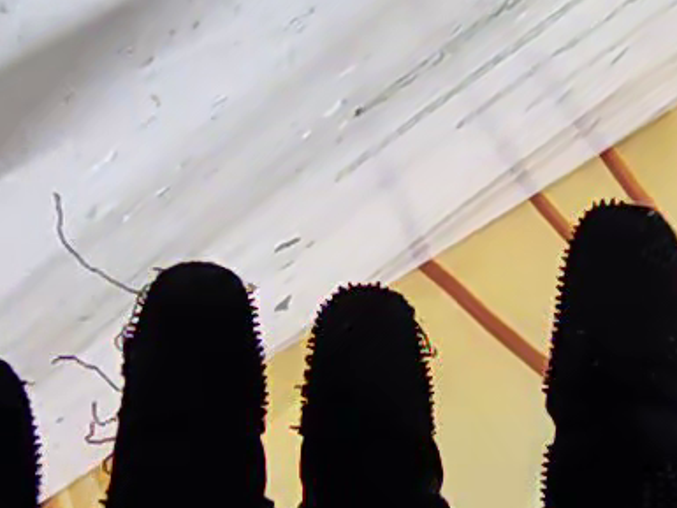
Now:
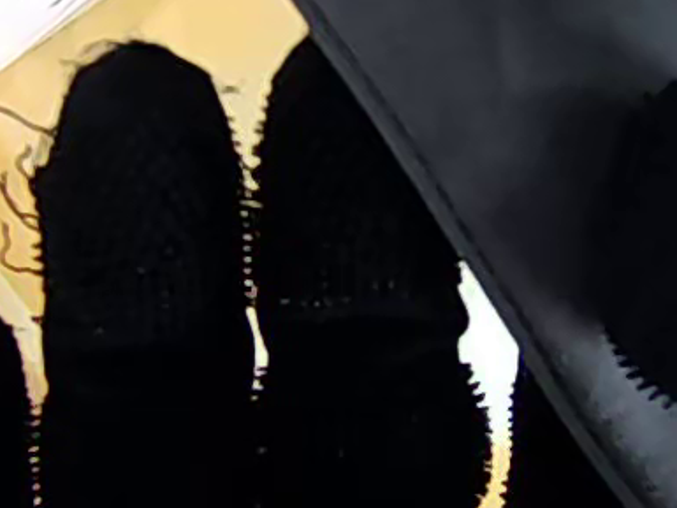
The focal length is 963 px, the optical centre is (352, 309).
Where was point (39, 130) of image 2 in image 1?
hidden
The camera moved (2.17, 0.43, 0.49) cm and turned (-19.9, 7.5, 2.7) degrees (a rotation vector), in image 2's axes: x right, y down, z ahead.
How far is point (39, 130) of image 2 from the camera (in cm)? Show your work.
Same point in image 1: hidden, so can't triangulate
Depth by eye ~ 50.3 cm
